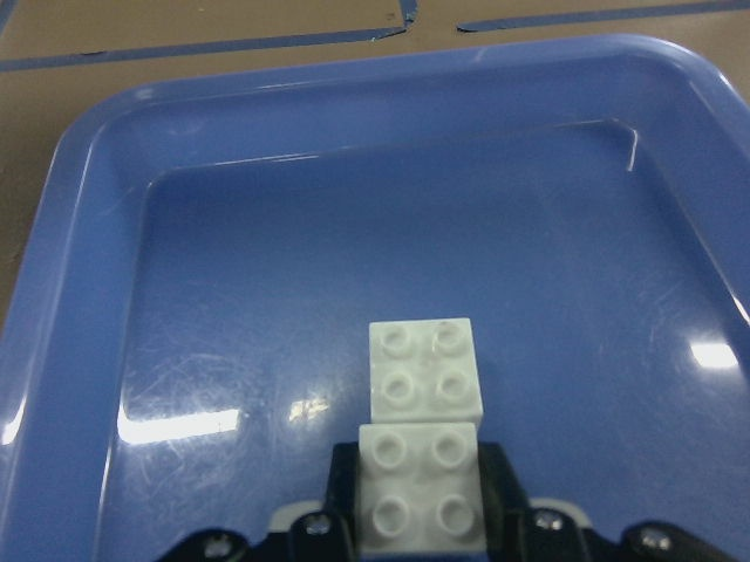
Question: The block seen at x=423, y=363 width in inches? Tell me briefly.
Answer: Maybe 1.2 inches.

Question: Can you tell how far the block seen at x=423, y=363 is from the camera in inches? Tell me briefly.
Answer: 6.5 inches.

